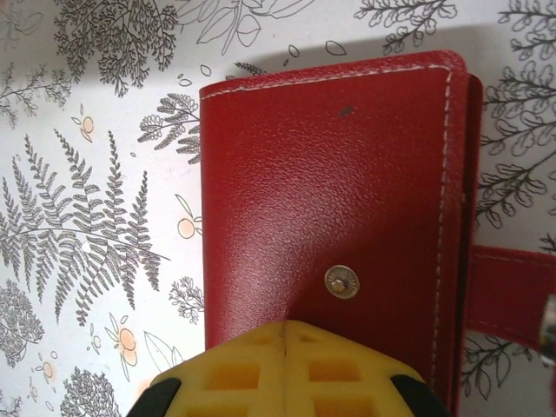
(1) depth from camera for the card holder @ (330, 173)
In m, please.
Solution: 0.080 m
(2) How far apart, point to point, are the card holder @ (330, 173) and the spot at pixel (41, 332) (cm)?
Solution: 20.4 cm
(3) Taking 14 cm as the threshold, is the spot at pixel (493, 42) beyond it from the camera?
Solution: no
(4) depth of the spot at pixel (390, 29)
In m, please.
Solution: 0.088 m
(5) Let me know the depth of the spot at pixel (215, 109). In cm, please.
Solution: 9.4 cm
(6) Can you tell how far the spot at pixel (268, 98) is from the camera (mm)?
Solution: 85 mm
